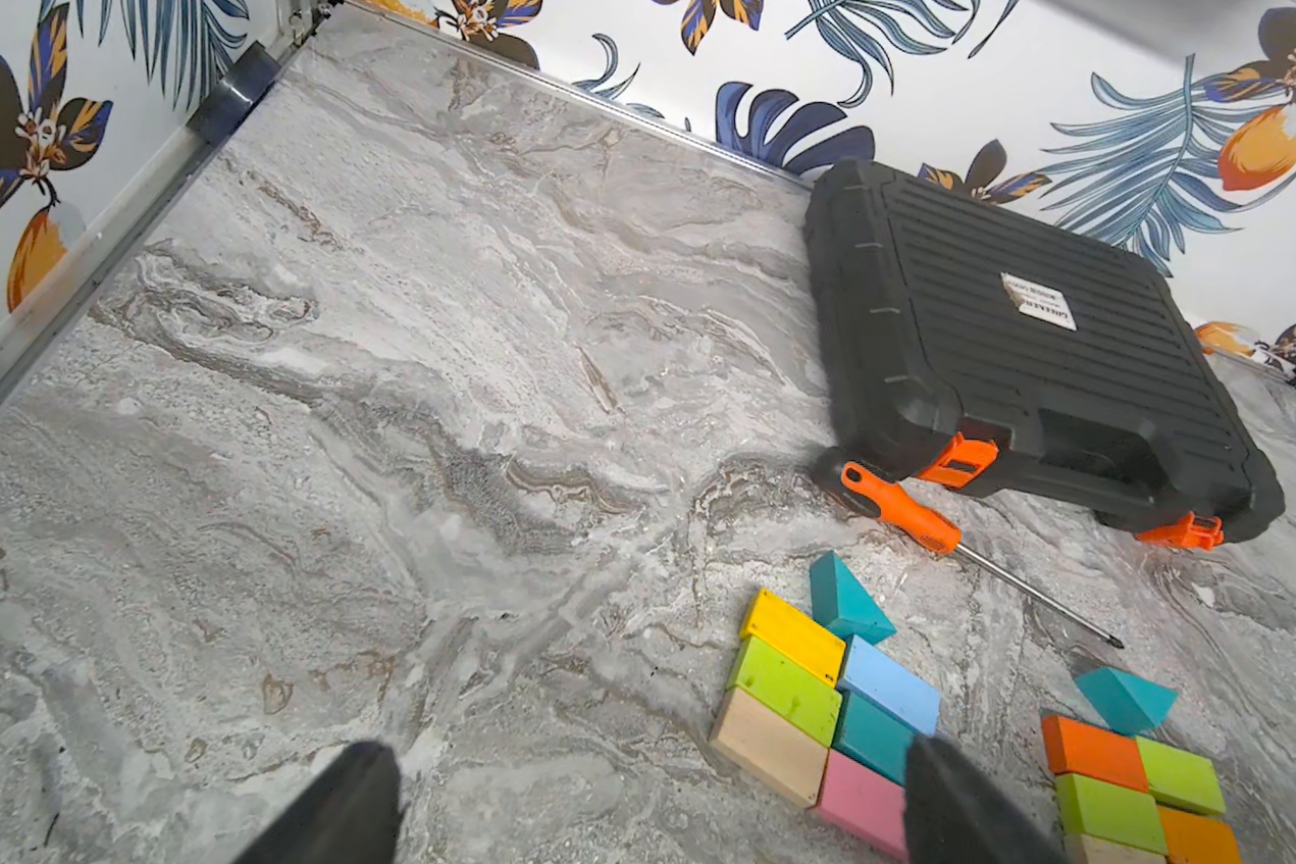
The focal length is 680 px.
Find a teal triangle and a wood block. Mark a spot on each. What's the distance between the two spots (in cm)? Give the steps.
Teal triangle: pixel (848, 615), depth ≈ 40.6 cm
Wood block: pixel (754, 739), depth ≈ 36.3 cm
Offset across the image ≈ 7.9 cm
Depth offset = 40.6 − 36.3 = 4.3 cm
Distance = √(offset across the image² + depth offset²) = √(7.9² + 4.3²) = 9.0 cm
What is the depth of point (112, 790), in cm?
27.9
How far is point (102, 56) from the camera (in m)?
0.419
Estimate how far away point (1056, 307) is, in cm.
56.6
